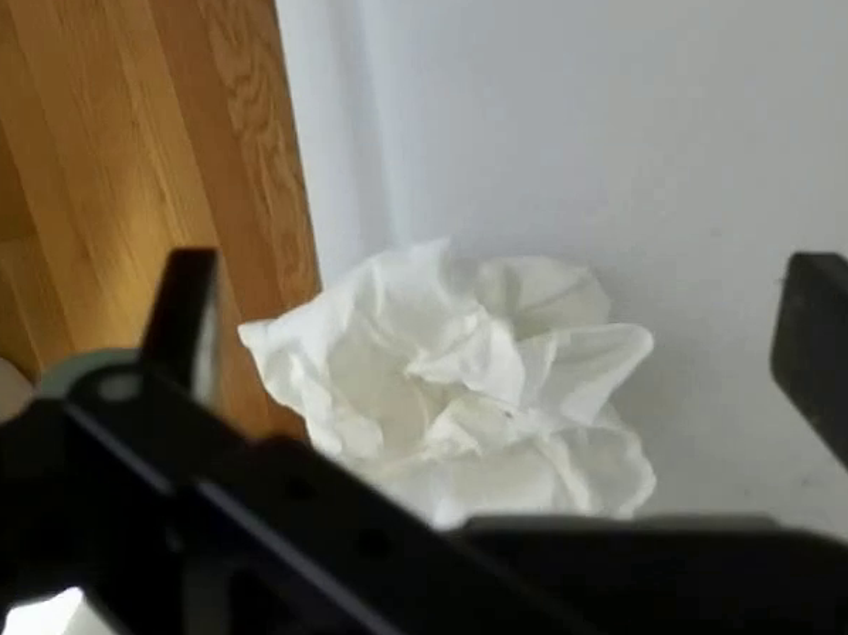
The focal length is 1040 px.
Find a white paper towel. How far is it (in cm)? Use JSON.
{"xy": [451, 363], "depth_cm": 26.6}
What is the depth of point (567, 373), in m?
0.265
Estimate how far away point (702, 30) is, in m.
0.242
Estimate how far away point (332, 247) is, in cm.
26.7
